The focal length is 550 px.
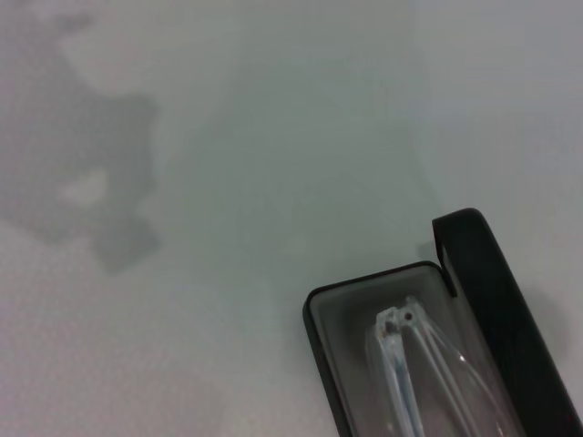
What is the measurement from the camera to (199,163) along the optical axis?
10.56 inches

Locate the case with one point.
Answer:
(319, 314)

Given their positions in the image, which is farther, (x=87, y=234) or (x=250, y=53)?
(x=250, y=53)

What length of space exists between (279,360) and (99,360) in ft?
0.24

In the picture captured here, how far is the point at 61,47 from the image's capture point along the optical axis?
284 millimetres

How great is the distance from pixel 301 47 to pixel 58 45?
4.99 inches

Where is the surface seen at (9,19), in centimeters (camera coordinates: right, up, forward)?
(-14.9, 10.4, 28.7)

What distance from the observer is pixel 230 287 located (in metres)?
0.24

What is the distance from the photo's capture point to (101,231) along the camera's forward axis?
0.806ft

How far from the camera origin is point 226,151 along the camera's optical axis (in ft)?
0.90

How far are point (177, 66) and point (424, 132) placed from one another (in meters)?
0.14

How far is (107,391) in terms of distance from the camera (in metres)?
0.22

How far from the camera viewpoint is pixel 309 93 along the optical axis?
29.8 centimetres

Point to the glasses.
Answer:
[401,364]

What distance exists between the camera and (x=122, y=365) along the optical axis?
22.3cm

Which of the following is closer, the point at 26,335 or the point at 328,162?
the point at 26,335

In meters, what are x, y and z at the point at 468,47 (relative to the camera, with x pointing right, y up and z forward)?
(0.102, 0.103, 0.332)
